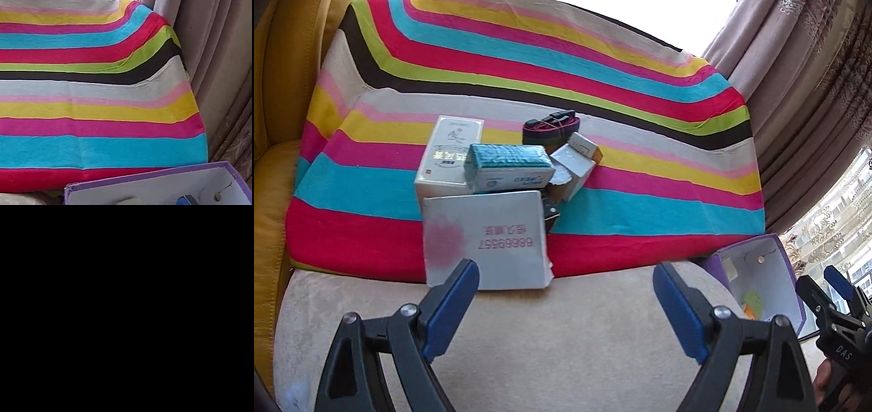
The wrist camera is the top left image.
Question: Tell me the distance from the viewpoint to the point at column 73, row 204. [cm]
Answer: 27.6 centimetres

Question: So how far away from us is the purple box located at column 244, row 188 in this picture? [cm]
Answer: 33.7 centimetres

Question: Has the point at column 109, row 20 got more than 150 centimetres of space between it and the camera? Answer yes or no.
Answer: No

